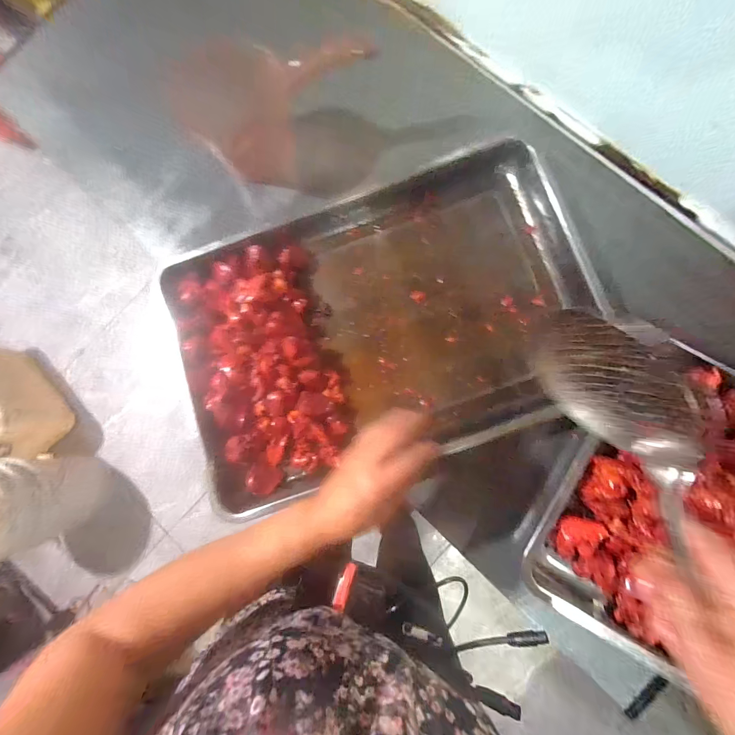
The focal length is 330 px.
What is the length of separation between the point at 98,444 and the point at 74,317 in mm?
564

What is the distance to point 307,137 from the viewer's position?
1.714 ft

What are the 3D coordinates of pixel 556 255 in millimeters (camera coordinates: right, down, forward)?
(276, -164, 482)

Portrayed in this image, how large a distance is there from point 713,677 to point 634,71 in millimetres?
813

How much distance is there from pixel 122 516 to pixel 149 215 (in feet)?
4.970

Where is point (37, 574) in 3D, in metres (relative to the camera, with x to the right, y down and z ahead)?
(-1.272, 0.797, 1.270)

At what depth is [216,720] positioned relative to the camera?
0.619 ft

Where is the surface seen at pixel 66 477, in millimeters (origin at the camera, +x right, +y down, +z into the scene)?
(-1030, 376, 1127)

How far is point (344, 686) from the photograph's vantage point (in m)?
0.221

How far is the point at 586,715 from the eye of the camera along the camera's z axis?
0.484 m

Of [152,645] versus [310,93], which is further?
[310,93]

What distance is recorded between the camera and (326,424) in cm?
47.2

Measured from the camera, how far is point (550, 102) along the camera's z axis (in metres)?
0.657

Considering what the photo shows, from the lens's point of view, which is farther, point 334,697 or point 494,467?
point 494,467

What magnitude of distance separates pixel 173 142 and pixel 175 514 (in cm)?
132.1

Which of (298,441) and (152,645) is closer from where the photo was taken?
(152,645)

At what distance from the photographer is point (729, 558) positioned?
0.234 meters

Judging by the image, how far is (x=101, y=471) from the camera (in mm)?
1317

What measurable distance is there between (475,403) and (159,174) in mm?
647

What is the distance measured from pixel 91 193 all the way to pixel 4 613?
1.562 meters

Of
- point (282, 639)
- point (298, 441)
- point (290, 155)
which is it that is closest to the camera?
point (282, 639)

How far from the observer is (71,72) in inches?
23.14

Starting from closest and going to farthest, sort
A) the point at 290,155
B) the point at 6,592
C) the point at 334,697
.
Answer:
the point at 334,697 < the point at 290,155 < the point at 6,592
